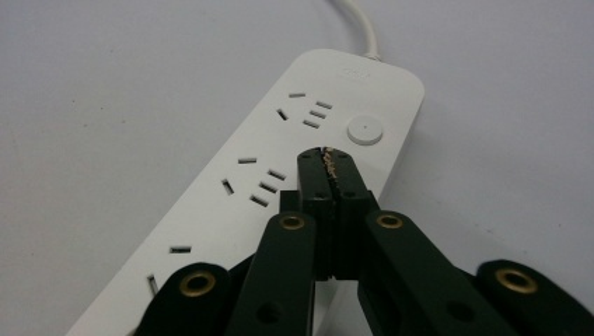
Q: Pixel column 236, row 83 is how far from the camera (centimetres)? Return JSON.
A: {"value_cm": 19.9}
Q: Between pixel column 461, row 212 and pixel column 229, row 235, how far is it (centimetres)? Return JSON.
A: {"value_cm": 10.5}
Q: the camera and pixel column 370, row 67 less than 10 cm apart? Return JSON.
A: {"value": false}
